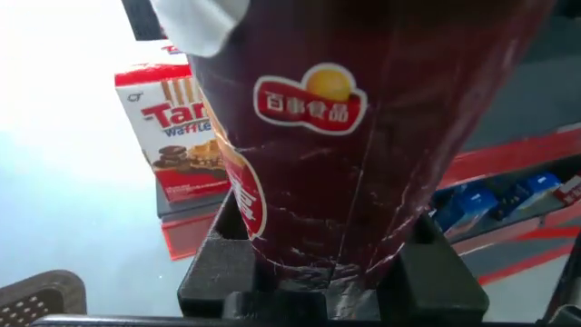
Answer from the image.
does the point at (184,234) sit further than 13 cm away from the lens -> yes
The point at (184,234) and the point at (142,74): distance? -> 15.3 cm
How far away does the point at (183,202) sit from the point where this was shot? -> 28.2 cm
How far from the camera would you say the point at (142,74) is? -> 18.9 cm
